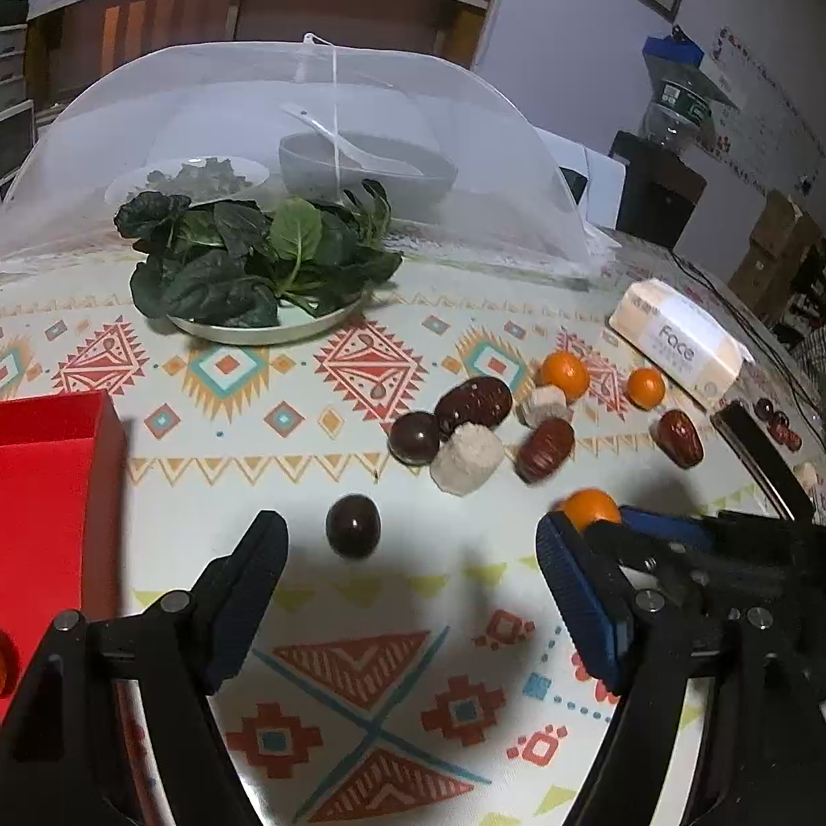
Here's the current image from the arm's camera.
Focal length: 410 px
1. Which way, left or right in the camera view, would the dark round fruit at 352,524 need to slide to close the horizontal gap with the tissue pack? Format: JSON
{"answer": "right"}
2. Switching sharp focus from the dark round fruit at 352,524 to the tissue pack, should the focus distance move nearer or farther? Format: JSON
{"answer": "farther"}
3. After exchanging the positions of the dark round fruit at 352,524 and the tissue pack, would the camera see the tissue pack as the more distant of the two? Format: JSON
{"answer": "no"}
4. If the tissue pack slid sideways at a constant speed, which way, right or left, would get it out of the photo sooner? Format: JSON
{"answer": "right"}
